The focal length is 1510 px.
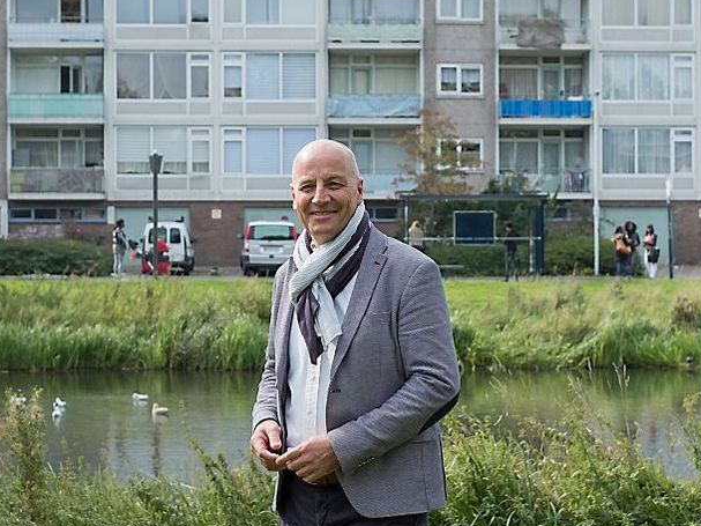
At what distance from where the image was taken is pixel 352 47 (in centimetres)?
5455

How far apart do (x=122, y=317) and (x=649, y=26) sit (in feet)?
119

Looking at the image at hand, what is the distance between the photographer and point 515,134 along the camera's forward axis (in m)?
56.2

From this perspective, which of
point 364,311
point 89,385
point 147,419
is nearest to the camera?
point 364,311

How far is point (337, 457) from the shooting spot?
4567 millimetres

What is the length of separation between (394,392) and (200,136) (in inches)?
1991

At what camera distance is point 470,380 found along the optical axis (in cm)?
2020

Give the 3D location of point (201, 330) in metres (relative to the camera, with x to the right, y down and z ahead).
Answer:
(-2.17, 0.97, 22.05)

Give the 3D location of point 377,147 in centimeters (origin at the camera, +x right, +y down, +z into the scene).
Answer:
(98, -425, 5564)

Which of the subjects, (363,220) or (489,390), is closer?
(363,220)

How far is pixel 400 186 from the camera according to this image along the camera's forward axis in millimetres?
54135

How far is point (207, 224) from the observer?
54.4 m

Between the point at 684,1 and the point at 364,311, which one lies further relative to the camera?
the point at 684,1

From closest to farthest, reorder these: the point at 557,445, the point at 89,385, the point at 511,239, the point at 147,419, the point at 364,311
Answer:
1. the point at 364,311
2. the point at 557,445
3. the point at 147,419
4. the point at 89,385
5. the point at 511,239

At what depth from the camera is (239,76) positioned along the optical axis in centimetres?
5459

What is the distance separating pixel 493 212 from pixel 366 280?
35449 millimetres

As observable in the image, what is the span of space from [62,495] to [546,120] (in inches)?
1881

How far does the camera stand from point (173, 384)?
2006 centimetres

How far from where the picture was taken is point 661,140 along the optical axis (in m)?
55.2

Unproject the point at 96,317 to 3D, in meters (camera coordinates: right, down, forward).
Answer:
(-3.87, 0.83, 23.07)

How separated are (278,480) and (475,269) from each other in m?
34.0

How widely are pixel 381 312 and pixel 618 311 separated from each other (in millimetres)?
19652
